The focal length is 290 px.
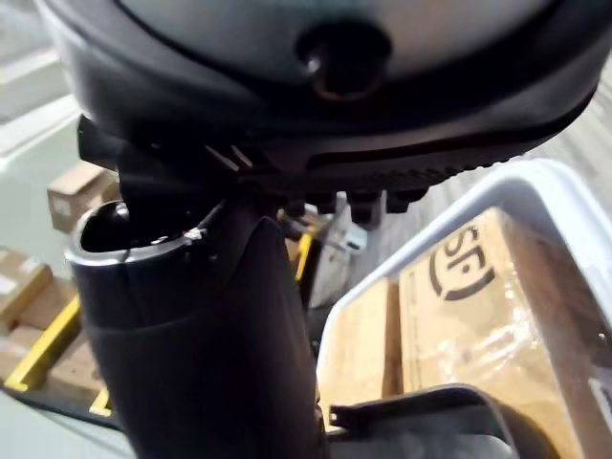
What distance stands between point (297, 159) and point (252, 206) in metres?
0.015

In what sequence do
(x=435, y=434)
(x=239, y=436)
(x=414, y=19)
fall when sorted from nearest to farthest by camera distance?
(x=414, y=19)
(x=239, y=436)
(x=435, y=434)

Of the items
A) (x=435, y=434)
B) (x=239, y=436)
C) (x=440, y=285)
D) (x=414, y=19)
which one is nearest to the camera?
(x=414, y=19)

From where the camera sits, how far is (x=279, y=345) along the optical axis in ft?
0.232

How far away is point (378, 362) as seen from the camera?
10.43 inches

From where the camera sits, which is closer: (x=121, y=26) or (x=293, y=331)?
(x=121, y=26)

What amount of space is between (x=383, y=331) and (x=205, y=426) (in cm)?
23.8

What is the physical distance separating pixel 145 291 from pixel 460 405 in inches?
6.54

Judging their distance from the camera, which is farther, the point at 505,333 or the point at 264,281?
the point at 505,333

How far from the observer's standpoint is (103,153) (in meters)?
0.064

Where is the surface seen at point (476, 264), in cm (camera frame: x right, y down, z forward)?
(12.2, 2.2, 21.4)

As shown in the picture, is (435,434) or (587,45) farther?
(435,434)

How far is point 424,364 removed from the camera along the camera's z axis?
0.224m

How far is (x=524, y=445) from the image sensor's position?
118 millimetres

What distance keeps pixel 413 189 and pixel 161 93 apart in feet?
0.208

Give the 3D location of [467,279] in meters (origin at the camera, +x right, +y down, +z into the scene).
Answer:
(0.116, 0.034, 0.217)

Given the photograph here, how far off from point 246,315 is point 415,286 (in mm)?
234

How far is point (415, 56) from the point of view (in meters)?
0.049

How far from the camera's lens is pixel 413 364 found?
0.767ft

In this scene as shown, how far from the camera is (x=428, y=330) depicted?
23.4cm

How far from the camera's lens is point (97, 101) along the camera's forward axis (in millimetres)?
55

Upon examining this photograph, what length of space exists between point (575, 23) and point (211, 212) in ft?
0.239

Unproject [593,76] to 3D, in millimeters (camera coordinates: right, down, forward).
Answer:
(55, -31, 55)
